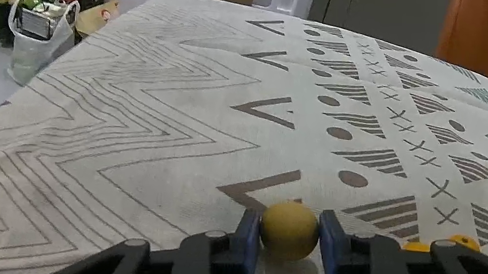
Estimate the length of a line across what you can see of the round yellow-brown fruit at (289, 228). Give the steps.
True size ~ 2.5 cm
Opposite edges: (289, 200), (289, 261)
Apparent size = 261 - 200 = 61 px
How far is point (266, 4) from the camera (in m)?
1.543
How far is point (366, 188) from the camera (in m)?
0.206
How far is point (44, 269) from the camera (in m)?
0.119
